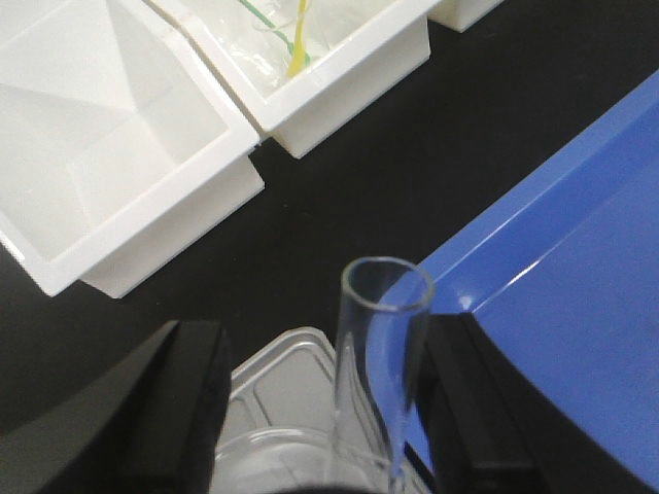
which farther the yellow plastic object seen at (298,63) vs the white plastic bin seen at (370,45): yellow plastic object
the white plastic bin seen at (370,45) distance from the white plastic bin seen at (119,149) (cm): 25.5
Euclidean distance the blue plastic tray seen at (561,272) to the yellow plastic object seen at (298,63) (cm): 25.8
